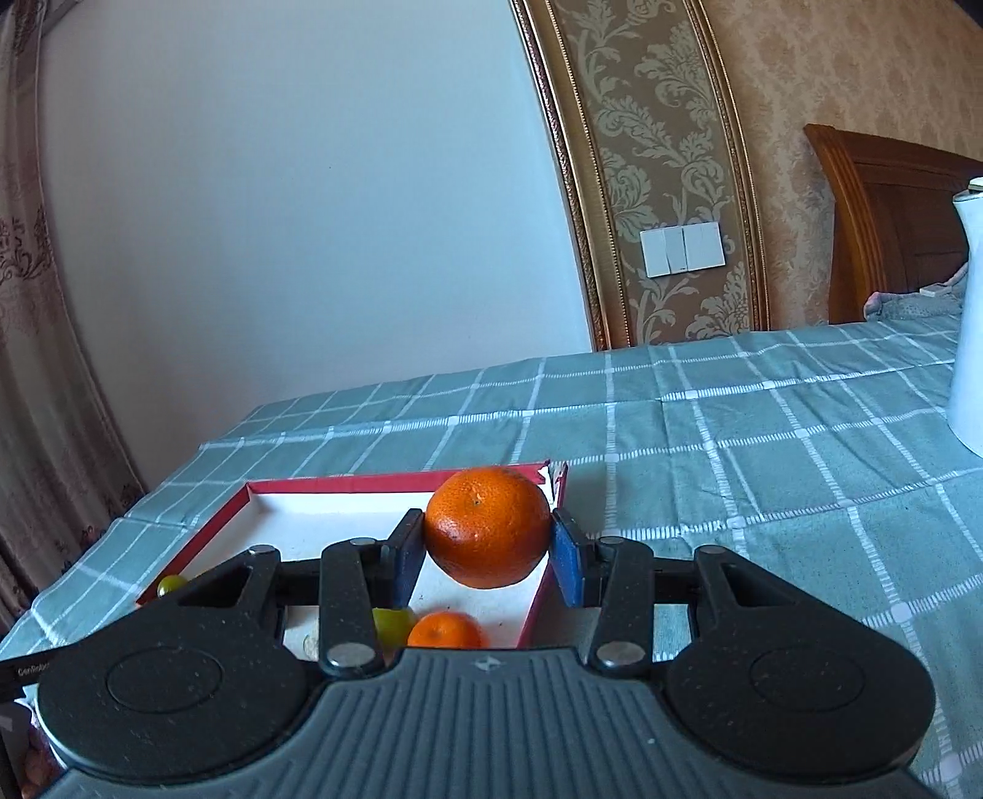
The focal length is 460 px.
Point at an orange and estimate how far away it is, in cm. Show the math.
Location: (486, 522)
Opposite edges: (424, 527), (550, 527)
Apparent size = 550 − 424 = 126 px
True size ≈ 3.5 cm
Distance from the camera = focal length × true size / apparent size = 460 × 3.5 / 126 = 12.8 cm
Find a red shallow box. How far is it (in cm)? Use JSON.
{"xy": [305, 514], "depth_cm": 41.1}
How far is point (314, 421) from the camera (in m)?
0.67
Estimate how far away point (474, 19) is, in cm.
65.7
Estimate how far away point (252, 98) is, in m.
0.72
